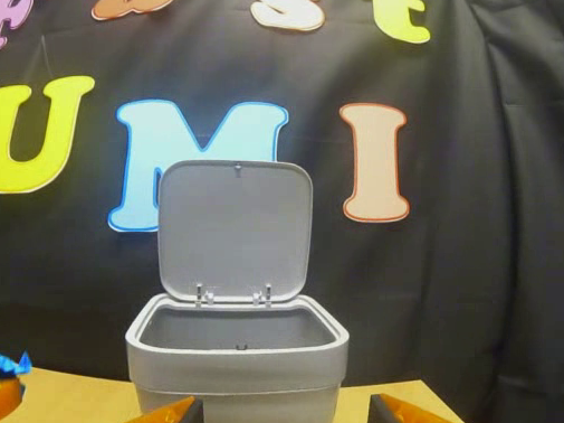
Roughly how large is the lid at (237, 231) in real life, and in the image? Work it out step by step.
Physical span ≈ 19.3 cm
Edges: (158, 231), (309, 231)
Apparent span = 309 − 158 = 151 px
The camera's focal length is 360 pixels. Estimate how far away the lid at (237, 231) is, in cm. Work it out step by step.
Distance from the camera = focal length × physical span / apparent span = 360 × 19.3 / 151 = 46.0 cm
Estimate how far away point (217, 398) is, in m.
0.265
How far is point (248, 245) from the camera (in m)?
0.445
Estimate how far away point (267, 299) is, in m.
0.462
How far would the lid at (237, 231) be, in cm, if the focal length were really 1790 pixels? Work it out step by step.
Distance from the camera = focal length × physical span / apparent span = 1790 × 19.3 / 151 = 228.8 cm
